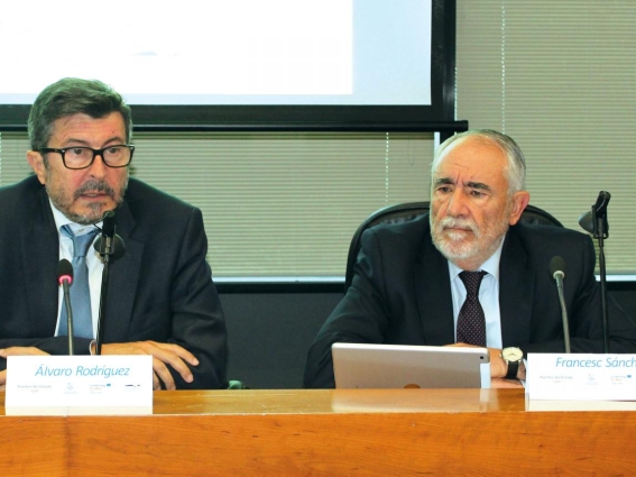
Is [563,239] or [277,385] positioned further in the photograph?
[277,385]

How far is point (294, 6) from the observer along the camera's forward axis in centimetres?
741

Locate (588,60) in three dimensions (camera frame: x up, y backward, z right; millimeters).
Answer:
(724, -7806, 1097)

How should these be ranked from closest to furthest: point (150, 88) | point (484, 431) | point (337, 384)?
point (484, 431)
point (337, 384)
point (150, 88)

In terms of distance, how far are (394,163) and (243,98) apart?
29.2 inches

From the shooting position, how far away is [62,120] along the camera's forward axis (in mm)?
5311

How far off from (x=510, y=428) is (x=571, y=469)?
0.12 metres

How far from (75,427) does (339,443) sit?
42 cm

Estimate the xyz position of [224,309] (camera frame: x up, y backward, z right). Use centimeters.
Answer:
(-28, -765, -37)

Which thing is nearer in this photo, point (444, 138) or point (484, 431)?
point (484, 431)

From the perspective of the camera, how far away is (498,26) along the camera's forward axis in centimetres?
778

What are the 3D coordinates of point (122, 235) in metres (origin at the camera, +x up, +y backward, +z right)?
(0.01, -5.51, -0.56)

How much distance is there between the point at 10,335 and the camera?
5.39m

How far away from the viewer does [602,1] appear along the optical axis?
7.80m

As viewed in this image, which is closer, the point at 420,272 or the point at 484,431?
the point at 484,431

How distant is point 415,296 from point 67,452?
2.56 metres

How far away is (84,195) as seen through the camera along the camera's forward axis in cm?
537

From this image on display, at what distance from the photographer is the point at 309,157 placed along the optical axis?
772cm

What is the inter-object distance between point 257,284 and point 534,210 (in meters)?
1.83

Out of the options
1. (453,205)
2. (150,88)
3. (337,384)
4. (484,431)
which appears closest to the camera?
(484,431)

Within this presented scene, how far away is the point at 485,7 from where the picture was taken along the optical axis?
776 centimetres

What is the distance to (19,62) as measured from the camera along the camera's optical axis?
723cm

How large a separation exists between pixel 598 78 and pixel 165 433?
199 inches
